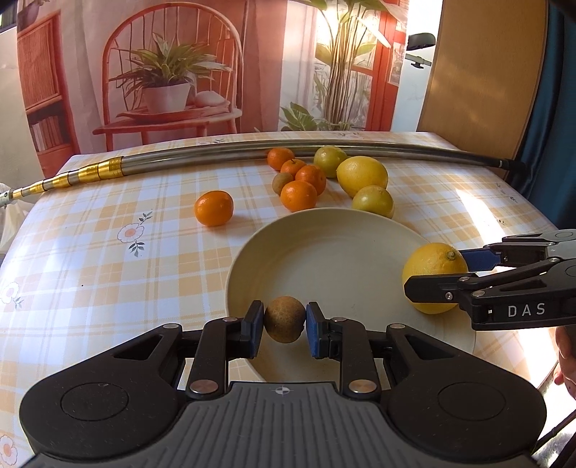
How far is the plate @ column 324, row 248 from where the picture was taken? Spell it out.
Ten inches.
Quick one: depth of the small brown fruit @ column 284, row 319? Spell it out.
Five inches.
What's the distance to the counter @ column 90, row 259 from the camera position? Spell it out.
Nine inches.
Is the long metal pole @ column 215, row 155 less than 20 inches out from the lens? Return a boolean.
True
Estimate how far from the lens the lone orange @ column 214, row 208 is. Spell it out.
Ten inches.
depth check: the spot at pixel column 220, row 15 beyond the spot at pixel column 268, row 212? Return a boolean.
True
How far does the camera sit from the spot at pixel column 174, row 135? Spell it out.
Twenty-eight inches.
